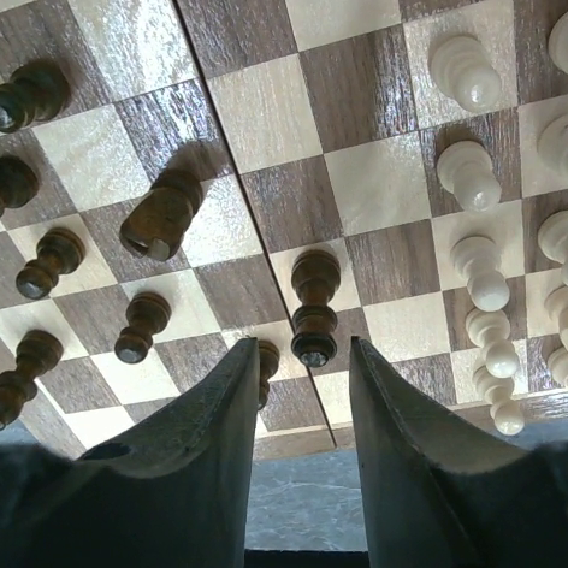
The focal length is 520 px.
If the gripper pushed the dark pawn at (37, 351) sideways away from itself, which way would the dark pawn slide, right or left, from the camera's view?
[a] right [b] left
b

Which way should the gripper move sideways to bump into the dark pawn, right or left, from the camera's view?
[a] left [b] right
a

